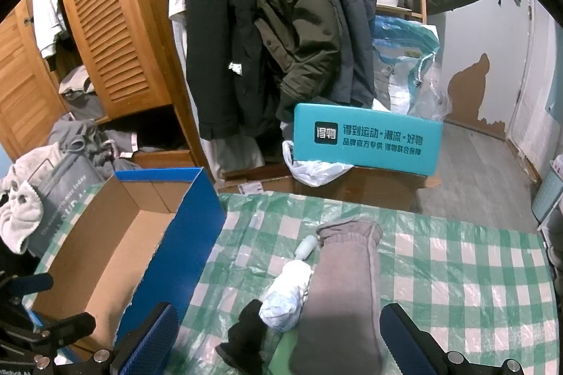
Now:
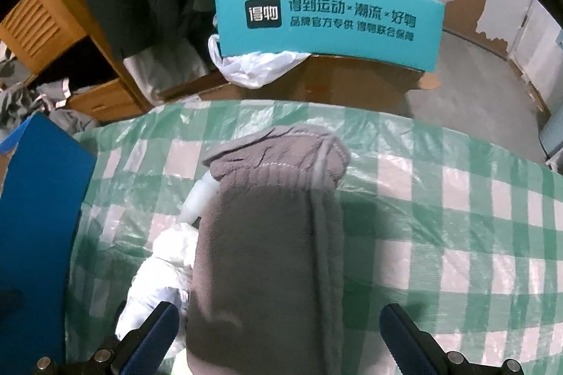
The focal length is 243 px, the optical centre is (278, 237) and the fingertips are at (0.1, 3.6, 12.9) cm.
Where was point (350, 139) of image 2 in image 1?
[382, 225]
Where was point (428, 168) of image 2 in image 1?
[422, 239]
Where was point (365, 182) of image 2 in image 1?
[388, 247]
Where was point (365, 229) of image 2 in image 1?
[388, 271]
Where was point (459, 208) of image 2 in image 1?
[440, 259]
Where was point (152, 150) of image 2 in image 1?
[269, 218]
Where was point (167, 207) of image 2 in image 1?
[282, 253]
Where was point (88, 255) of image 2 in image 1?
[219, 274]
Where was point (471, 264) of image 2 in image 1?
[449, 289]
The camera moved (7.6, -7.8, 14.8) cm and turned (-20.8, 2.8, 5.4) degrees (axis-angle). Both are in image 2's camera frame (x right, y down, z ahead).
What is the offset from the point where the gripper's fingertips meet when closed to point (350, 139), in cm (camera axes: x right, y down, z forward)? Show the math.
In image 1: (382, 225)
Lens distortion: too large to triangulate
Estimated depth ~ 17.8 cm
Right of the camera ~ 5.7 cm
Down from the camera ~ -7.8 cm
From the fingertips = (right, down, depth) - fingertips = (5.7, -7.8, 17.8) - (0.1, 3.6, 12.9) = (5.6, -11.4, 4.9) cm
Between the fingers? no
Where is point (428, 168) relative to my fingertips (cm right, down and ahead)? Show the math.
In image 1: (422, 239)
Lens distortion: too large to triangulate
Estimated depth ~ 16.8 cm
Right of the camera ~ 12.4 cm
Down from the camera ~ -5.7 cm
From the fingertips = (right, down, depth) - fingertips = (12.4, -5.7, 16.8) - (0.1, 3.6, 12.9) = (12.3, -9.3, 3.9) cm
Between the fingers? no
